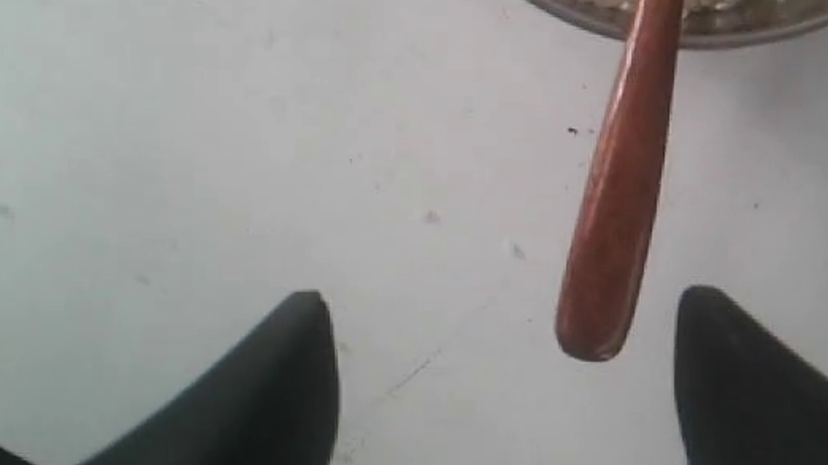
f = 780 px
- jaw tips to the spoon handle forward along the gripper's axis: 4 cm.
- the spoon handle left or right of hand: Right.
